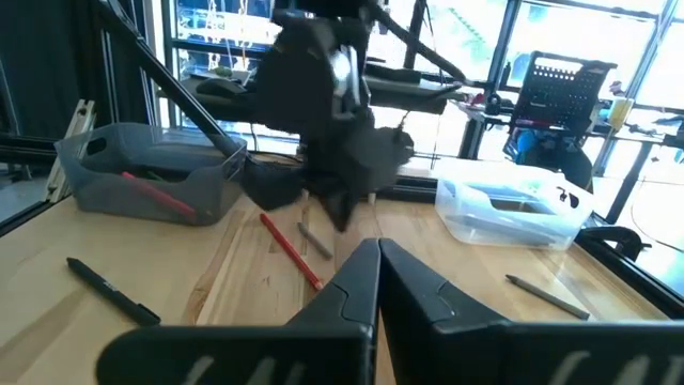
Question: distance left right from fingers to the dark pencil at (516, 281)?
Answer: 7.3 in right

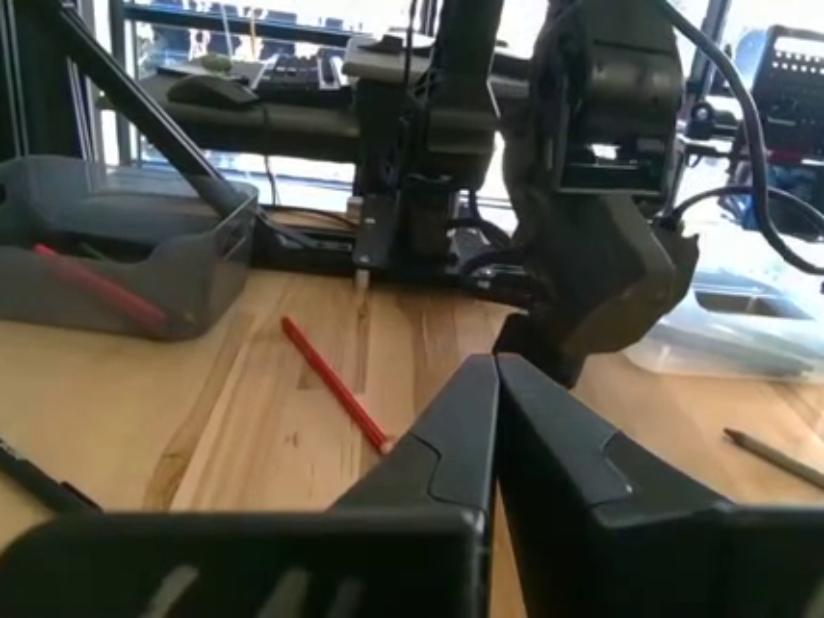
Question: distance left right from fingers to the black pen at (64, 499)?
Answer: 7.2 in left

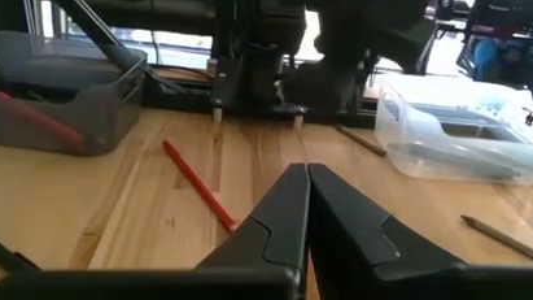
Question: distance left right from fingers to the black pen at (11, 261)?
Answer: 7.4 in left

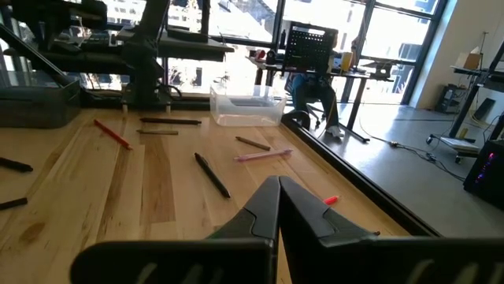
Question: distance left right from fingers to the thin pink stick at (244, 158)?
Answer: 1.4 in left

